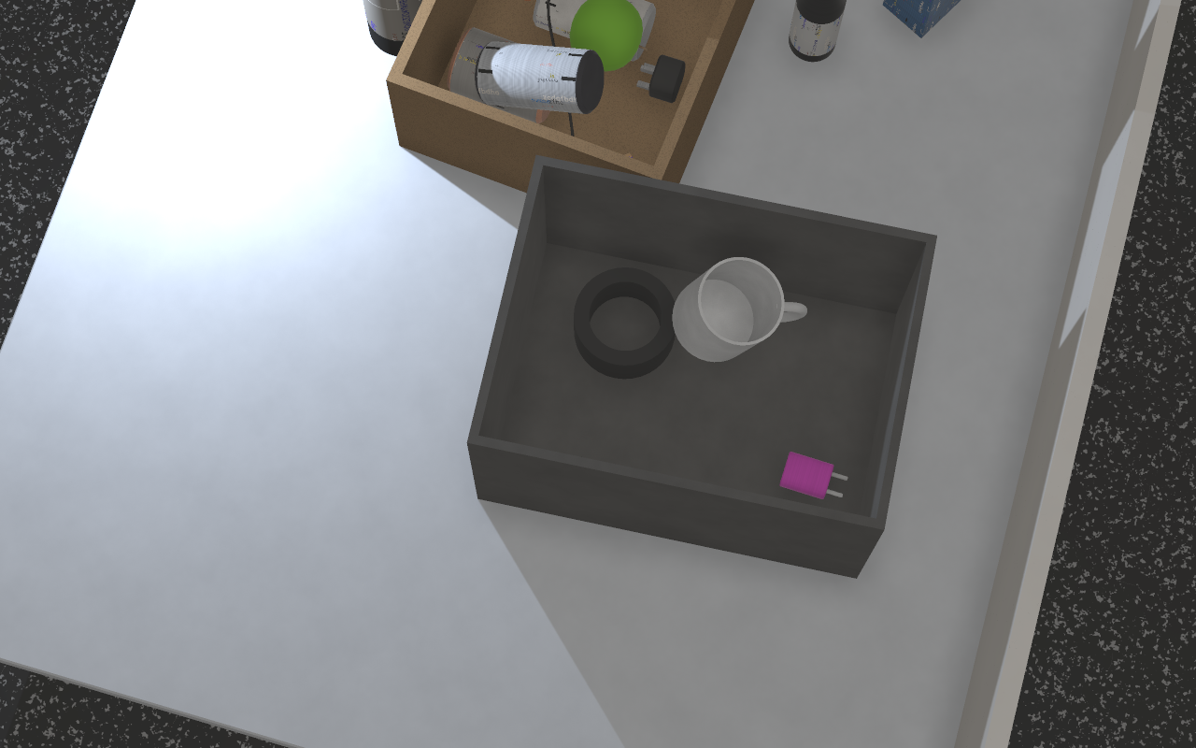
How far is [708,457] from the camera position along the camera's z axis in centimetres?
230.3

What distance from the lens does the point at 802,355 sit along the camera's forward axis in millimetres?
2337

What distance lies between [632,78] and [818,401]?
0.419 m

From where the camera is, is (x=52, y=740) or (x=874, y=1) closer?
(x=874, y=1)

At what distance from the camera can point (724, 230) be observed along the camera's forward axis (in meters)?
2.227

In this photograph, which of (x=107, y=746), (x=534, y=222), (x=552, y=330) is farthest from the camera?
(x=107, y=746)

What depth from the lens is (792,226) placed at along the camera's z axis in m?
2.179

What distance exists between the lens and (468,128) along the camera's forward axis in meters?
2.282

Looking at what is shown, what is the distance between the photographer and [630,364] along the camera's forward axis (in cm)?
228.3

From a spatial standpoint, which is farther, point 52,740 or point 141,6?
point 52,740

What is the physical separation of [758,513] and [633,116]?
0.533 metres

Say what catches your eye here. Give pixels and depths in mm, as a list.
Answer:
- plug (808, 476): 2271 mm
- mug (731, 309): 2306 mm

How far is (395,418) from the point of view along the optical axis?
231.7 centimetres

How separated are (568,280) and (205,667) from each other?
0.555 m

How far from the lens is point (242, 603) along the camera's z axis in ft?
7.408

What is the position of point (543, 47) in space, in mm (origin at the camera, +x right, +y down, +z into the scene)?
(-57, -338, 2284)

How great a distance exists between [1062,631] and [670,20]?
3.892 feet

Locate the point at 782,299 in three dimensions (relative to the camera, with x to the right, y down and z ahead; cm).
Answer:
(18.5, -7.5, 221.4)
